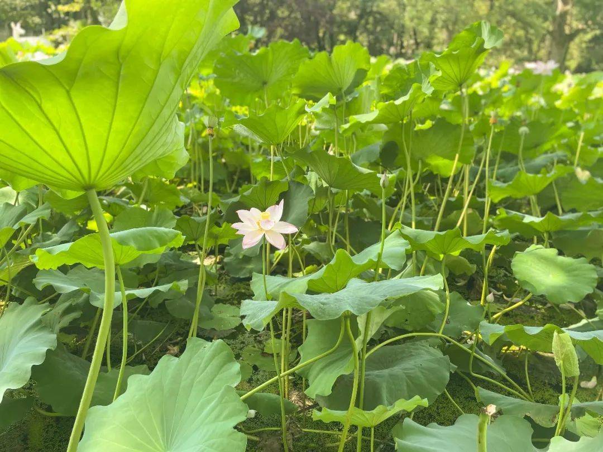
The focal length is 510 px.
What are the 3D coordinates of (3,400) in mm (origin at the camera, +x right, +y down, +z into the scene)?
(-496, 291, 855)

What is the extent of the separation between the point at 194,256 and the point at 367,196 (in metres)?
0.59

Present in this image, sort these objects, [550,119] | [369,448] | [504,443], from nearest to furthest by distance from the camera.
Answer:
1. [504,443]
2. [369,448]
3. [550,119]

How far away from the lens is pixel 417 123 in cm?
171

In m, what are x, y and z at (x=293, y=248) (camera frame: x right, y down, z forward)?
(-0.02, 0.06, 1.29)

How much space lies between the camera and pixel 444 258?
1070mm

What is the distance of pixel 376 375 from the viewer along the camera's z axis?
87 centimetres

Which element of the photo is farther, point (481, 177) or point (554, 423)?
point (481, 177)

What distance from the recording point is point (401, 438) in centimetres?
78

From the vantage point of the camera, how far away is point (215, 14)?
0.59 m

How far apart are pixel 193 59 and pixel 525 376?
951 mm

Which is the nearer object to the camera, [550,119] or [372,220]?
[372,220]

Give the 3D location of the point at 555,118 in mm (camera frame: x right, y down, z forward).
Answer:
(1267, -536, 2559)

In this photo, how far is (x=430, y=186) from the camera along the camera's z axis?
212 cm

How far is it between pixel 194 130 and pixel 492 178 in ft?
3.83

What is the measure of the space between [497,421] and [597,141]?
88.8 inches

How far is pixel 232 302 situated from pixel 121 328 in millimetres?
330

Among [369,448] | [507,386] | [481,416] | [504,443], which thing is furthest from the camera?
[507,386]

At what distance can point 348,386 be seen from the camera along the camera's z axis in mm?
890

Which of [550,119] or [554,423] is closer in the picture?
[554,423]

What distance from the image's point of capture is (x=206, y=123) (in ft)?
3.73

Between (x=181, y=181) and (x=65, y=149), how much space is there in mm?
1795

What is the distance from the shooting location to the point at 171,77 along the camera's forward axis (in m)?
0.60
